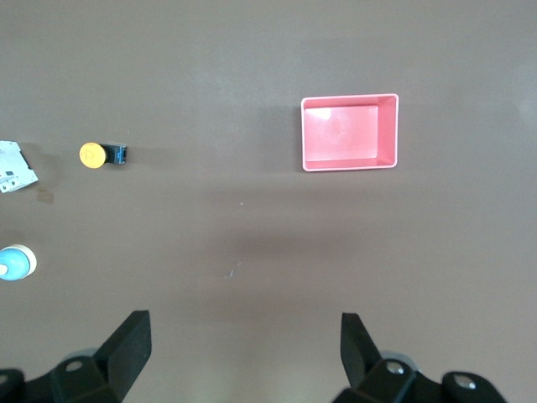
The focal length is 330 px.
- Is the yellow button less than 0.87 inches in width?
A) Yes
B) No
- B
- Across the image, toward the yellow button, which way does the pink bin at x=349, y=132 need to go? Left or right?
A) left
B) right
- A
